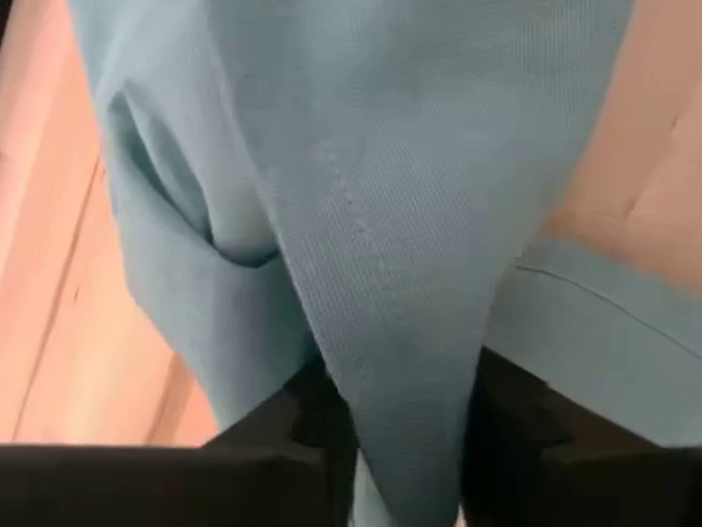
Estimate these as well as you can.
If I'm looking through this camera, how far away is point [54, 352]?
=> 24.7 centimeters
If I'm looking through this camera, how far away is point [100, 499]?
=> 3.5 centimeters
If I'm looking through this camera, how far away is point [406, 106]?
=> 9.1 centimeters
